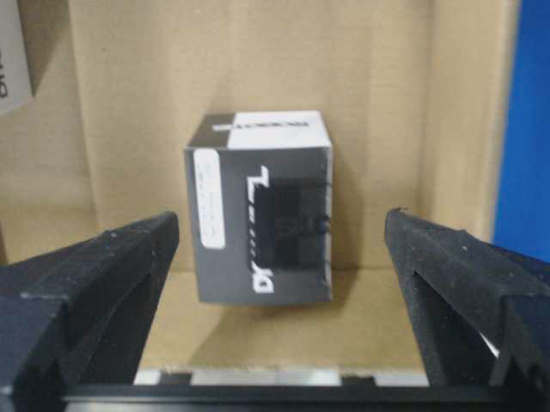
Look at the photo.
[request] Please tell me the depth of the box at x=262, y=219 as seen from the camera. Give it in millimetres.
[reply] 185
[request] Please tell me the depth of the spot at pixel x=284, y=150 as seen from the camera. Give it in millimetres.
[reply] 177
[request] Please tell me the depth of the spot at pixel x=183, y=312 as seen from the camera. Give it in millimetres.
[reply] 223
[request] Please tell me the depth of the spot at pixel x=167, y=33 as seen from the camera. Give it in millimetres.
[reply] 214
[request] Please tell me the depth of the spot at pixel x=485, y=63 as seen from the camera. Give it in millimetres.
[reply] 163
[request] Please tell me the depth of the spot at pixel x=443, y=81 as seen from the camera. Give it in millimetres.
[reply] 200
